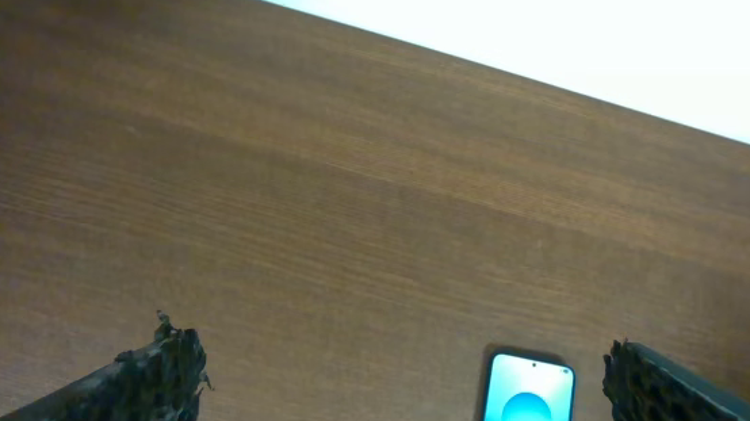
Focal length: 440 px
Q: Along the line the hand is pointing, how far ahead of the fingertips does the phone located at [525, 412] lie? Use mm.
A: 182 mm
Q: How far laterally do the gripper fingers have to travel to be aligned with the phone located at [525, 412]? Use mm.
A: right by 94 mm
